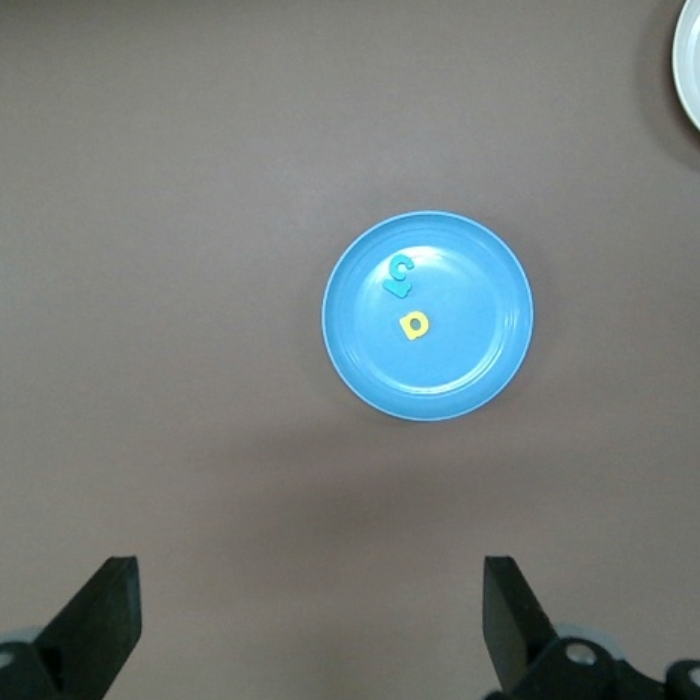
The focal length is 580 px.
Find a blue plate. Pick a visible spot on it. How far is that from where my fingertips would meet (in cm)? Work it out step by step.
Where the fingertips would meet: pixel (313, 569), depth: about 16.4 cm
Blue plate: pixel (427, 305), depth: about 56.4 cm
Ahead = object depth - fingertip depth = 56.4 - 16.4 = 40.0 cm
Right of the fingertips: about 8.5 cm
Down from the fingertips: about -10.4 cm
Distance = sqrt(ahead^2 + right^2 + down^2) = sqrt(40.0^2 + 8.5^2 + (-10.4)^2) = 42.2 cm
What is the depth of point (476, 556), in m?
0.598
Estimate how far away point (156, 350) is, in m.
0.586
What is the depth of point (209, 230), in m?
0.570
